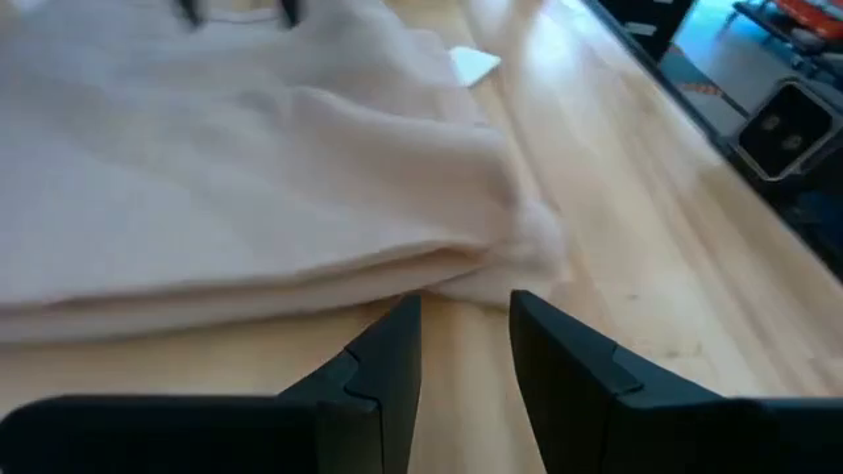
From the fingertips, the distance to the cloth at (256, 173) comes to 0.10m.
